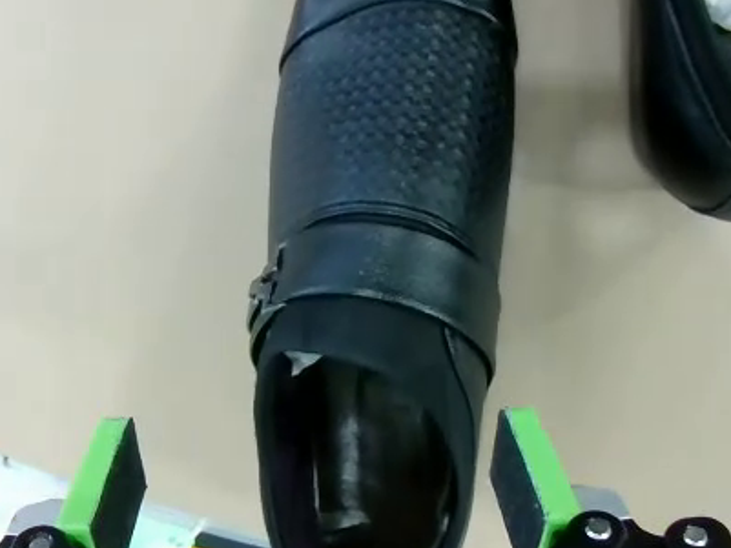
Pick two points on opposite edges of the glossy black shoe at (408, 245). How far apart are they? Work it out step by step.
True size ≈ 7.2 cm
Opposite edges: (269, 234), (500, 253)
Apparent size = √((500 - 269)² + (253 - 234)²) = 232 px
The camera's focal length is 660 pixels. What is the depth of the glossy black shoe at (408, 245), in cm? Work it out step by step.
Depth = focal length · true size / apparent size = 660 · 7.2 / 232 = 20.5 cm
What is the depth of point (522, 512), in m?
0.11
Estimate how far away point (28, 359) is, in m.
0.33
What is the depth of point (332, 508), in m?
0.23
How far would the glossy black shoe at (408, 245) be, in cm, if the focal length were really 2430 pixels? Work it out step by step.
Depth = focal length · true size / apparent size = 2430 · 7.2 / 232 = 75.4 cm
